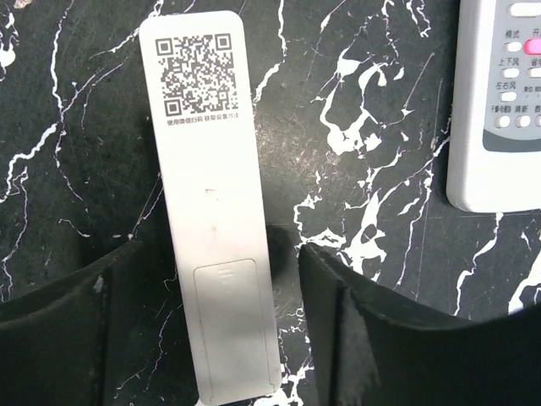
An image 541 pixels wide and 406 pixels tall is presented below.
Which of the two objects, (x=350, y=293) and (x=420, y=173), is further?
(x=420, y=173)

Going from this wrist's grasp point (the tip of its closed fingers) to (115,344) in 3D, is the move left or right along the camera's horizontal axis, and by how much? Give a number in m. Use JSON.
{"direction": "left", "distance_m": 0.028}

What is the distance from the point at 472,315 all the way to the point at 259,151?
14.1cm

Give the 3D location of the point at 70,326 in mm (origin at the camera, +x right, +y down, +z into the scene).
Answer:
(-46, 28, 79)

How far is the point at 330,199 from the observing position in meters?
0.166

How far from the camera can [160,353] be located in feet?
0.525

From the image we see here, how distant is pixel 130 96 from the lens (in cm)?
13.8

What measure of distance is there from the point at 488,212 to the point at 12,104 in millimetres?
214

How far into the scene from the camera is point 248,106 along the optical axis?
12.7cm

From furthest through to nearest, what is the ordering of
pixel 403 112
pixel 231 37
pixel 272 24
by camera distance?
pixel 403 112 → pixel 272 24 → pixel 231 37

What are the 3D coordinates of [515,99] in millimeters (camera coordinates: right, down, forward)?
(100, -43, 159)

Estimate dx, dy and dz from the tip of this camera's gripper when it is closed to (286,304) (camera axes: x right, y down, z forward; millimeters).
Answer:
(28, 28, 22)

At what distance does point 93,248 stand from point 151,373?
0.064 m

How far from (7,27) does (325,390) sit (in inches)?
6.39

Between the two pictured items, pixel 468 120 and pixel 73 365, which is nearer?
pixel 73 365

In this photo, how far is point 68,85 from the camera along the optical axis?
0.131 metres

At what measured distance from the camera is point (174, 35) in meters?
0.117

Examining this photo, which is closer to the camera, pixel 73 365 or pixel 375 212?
pixel 73 365

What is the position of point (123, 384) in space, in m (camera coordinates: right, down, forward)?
(-0.066, 0.082, 0.159)

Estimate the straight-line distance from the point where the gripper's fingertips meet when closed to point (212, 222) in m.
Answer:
0.021

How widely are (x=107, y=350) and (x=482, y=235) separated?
0.578 ft

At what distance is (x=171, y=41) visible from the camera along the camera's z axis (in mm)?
118

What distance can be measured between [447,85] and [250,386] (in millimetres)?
154

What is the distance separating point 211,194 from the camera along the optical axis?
12.9 cm

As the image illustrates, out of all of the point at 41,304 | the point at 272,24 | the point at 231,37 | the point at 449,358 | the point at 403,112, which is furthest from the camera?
the point at 403,112

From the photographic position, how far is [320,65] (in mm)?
153

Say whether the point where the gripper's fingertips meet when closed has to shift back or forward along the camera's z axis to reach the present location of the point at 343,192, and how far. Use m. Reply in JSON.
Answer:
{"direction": "forward", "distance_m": 0.019}
